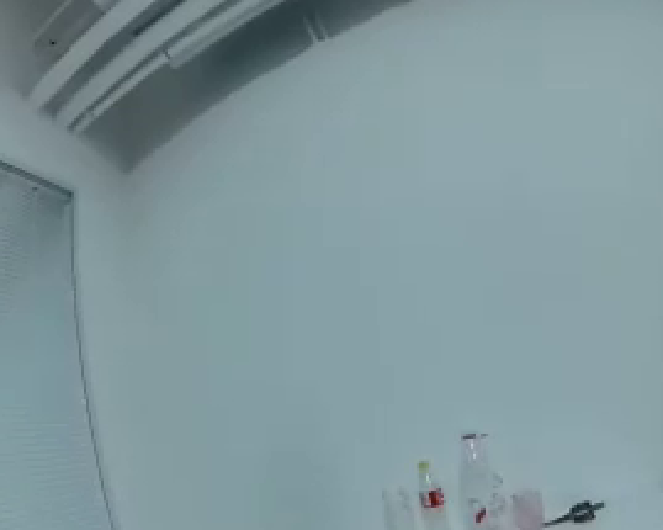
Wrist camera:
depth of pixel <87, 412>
around 114.2cm
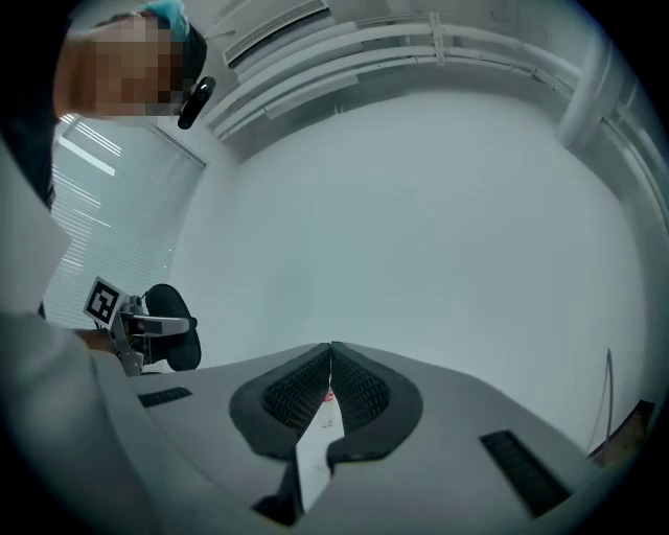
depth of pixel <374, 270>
around 58.0cm
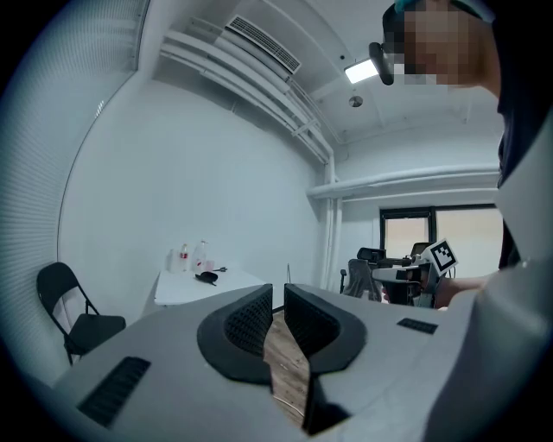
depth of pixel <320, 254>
around 250.9cm
